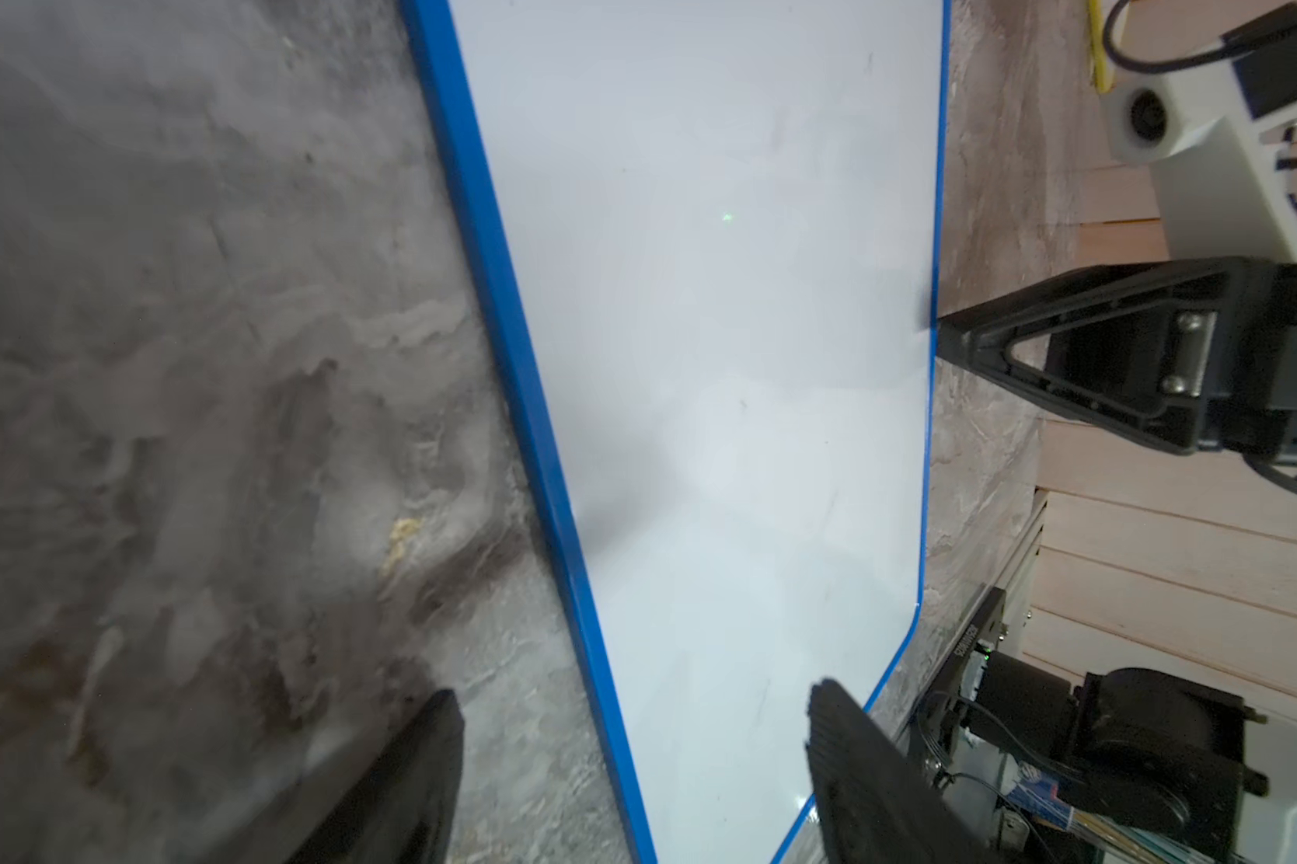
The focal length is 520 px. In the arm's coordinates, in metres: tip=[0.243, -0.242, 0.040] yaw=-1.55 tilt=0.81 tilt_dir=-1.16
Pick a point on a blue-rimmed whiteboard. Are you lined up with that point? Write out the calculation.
Blue-rimmed whiteboard: at (688, 92)
Spot straight below the gripper: (550, 637)
Offset right in the picture ≈ 0.035 m
Offset up in the picture ≈ 0.109 m
Picture right, in the arm's axes = (cos(yaw), sin(yaw)) = (cos(-1.55), sin(-1.55)) = (0.021, -1.000)
Picture up, in the arm's axes = (-sin(yaw), cos(yaw)) = (1.000, 0.021)
Move = offset right × picture right + offset up × picture up = 0.035 × (0.021, -1.000) + 0.109 × (1.000, 0.021) = (0.110, -0.033) m
New position = tip + move = (0.243, -0.242) + (0.110, -0.033) = (0.353, -0.275) m
Length of the move = √(0.110² + (-0.033)²) = 0.115 m
Lined up (within 0.02 m)? 0.115 ≥ 0.02, so no
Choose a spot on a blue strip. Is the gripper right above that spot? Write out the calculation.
Blue strip: at (476, 189)
Spot straight below the gripper: (550, 637)
Offset right in the picture ≈ -0.014 m
Offset up in the picture ≈ 0.084 m
Picture right, in the arm's axes = (cos(yaw), sin(yaw)) = (cos(-1.55), sin(-1.55)) = (0.021, -1.000)
Picture up, in the arm's axes = (-sin(yaw), cos(yaw)) = (1.000, 0.021)
Move = offset right × picture right + offset up × picture up = -0.014 × (0.021, -1.000) + 0.084 × (1.000, 0.021) = (0.084, 0.016) m
New position = tip + move = (0.243, -0.242) + (0.084, 0.016) = (0.327, -0.226) m
Length of the move = √(0.084² + 0.016²) = 0.086 m
Lined up (within 0.02 m)? 0.086 ≥ 0.02, so no
